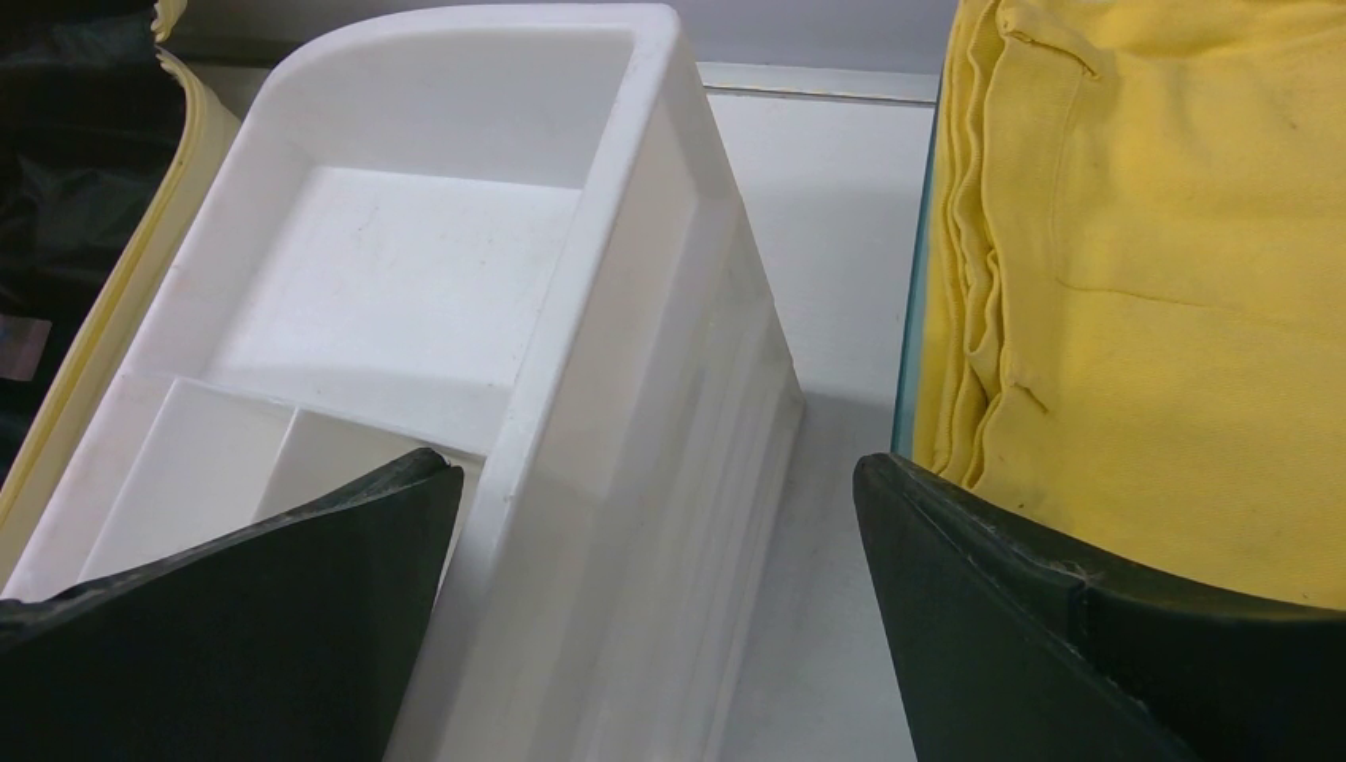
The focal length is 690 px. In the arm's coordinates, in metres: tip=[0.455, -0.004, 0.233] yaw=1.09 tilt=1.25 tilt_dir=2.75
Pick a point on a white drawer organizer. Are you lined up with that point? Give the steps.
White drawer organizer: at (464, 281)
Spot straight below the gripper: (776, 566)
Offset right in the picture: about -0.065 m
Offset up in the picture: about 0.066 m
Picture right, in the arm's axes = (cos(yaw), sin(yaw)) = (cos(1.09), sin(1.09)) = (0.462, 0.887)
Picture up, in the arm's axes = (-sin(yaw), cos(yaw)) = (-0.887, 0.462)
Move = offset right * picture right + offset up * picture up = -0.065 * (0.462, 0.887) + 0.066 * (-0.887, 0.462) = (-0.089, -0.027) m
Target = tip + move = (0.455, -0.004) + (-0.089, -0.027) = (0.366, -0.031) m
Distance to move = sqrt((-0.089)^2 + (-0.027)^2) = 0.093 m
Lined up (within 0.02 m)? 0.093 >= 0.02, so no
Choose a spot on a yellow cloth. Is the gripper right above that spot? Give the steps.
Yellow cloth: at (1151, 435)
Spot straight below the gripper: (776, 566)
Offset right in the picture: about 0.156 m
Offset up in the picture: about 0.038 m
Picture right, in the arm's axes = (cos(yaw), sin(yaw)) = (cos(1.09), sin(1.09)) = (0.462, 0.887)
Picture up, in the arm's axes = (-sin(yaw), cos(yaw)) = (-0.887, 0.462)
Move = offset right * picture right + offset up * picture up = 0.156 * (0.462, 0.887) + 0.038 * (-0.887, 0.462) = (0.038, 0.156) m
Target = tip + move = (0.455, -0.004) + (0.038, 0.156) = (0.493, 0.152) m
Distance to move = sqrt(0.038^2 + 0.156^2) = 0.161 m
Lined up (within 0.02 m)? 0.161 >= 0.02, so no
